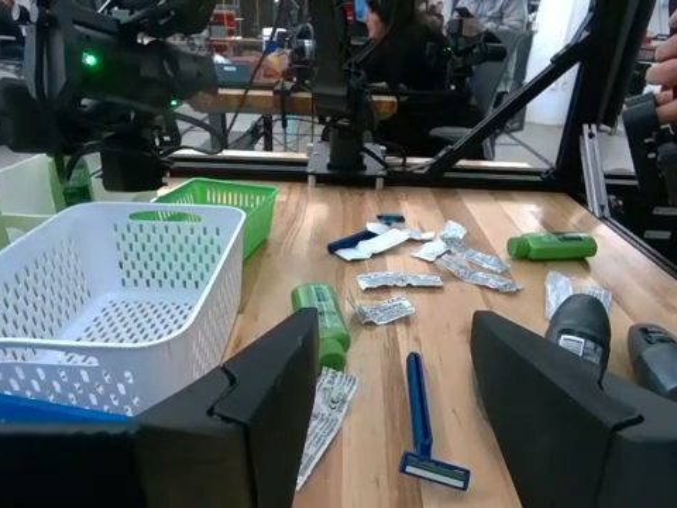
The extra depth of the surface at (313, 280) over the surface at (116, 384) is 20 centimetres.
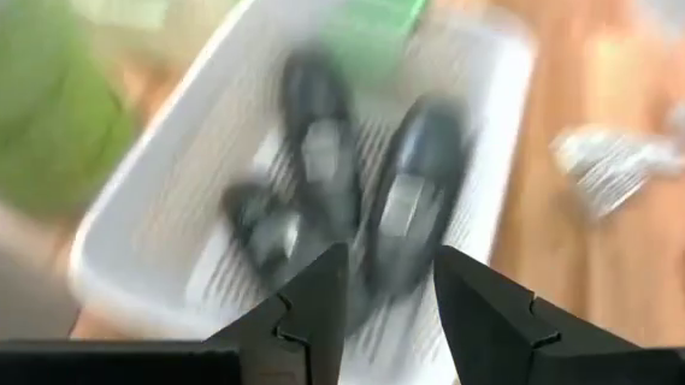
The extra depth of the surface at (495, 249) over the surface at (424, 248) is 3 centimetres.
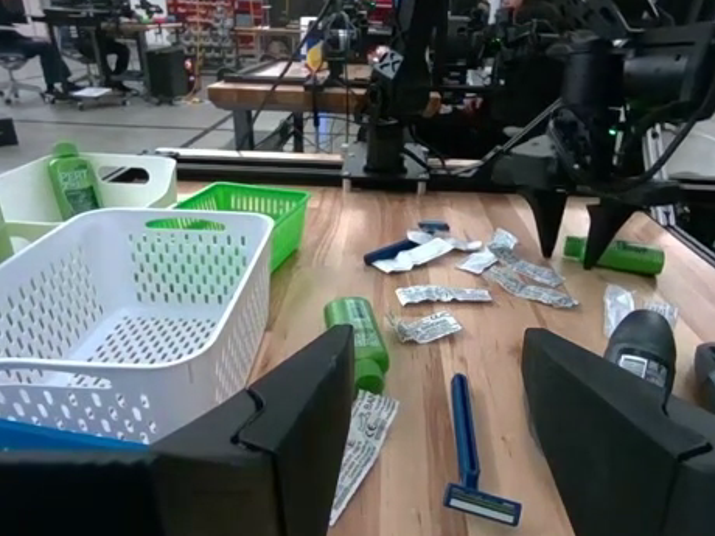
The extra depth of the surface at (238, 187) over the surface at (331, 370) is 48 centimetres.
